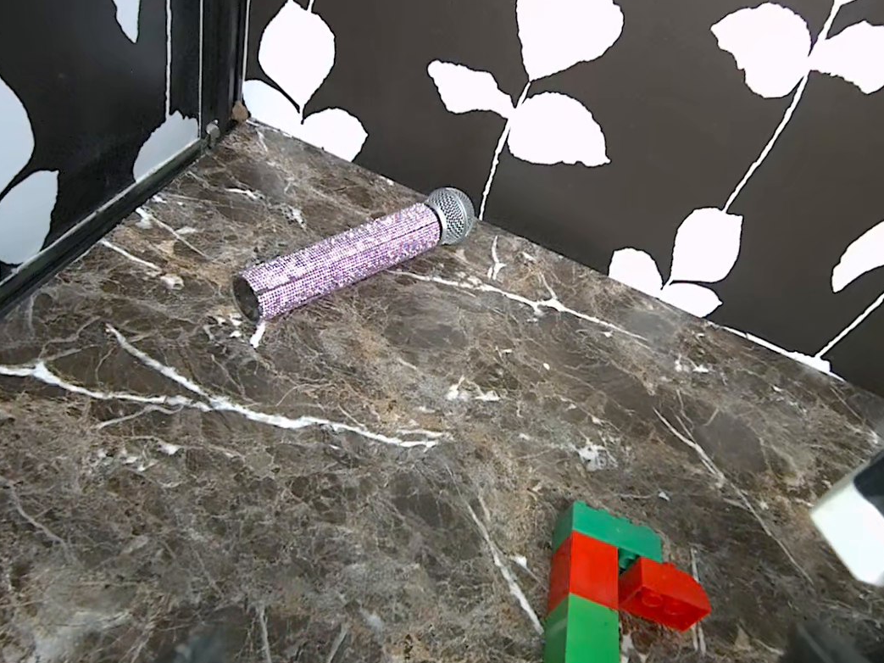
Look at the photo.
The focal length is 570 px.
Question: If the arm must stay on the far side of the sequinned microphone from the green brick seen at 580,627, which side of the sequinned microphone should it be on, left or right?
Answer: left

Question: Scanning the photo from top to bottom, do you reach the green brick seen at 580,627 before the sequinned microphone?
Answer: no

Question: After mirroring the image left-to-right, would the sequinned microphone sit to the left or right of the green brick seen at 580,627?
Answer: right

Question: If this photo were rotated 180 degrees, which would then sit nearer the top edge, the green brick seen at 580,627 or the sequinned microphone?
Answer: the green brick

